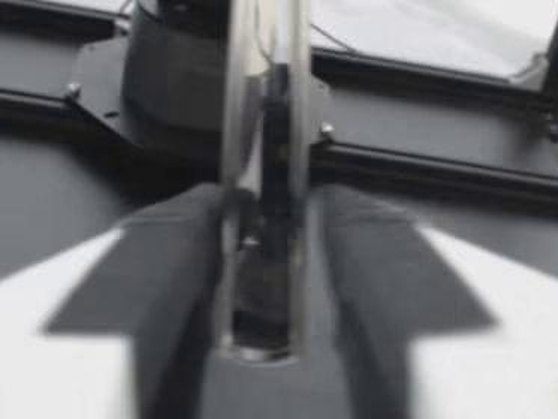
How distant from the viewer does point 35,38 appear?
79.3 cm

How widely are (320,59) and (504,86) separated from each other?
167 millimetres

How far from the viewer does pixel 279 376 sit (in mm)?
524

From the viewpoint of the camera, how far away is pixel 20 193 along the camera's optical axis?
0.61m

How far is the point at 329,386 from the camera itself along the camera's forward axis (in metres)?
0.52

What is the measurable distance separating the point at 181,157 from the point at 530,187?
0.26m

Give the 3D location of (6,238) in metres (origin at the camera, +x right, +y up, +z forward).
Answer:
(-0.163, -0.017, 0.577)

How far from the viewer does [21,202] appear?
0.61 metres

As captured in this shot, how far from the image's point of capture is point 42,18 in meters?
0.81

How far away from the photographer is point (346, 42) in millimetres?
872

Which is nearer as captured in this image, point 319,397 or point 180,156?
point 319,397

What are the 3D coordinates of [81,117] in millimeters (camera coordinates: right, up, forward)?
(-141, 66, 681)

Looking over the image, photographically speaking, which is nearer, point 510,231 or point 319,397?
point 319,397

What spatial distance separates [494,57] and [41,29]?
0.42 m

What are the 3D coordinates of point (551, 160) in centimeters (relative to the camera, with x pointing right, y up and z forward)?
(22.0, 3.9, 76.9)

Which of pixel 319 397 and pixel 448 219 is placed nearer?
pixel 319 397

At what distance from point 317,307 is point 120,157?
0.617 feet

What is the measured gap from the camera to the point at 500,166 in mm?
722

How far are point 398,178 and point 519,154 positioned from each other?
0.408 feet

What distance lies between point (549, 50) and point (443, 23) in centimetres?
14.6

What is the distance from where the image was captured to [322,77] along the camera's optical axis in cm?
82.7
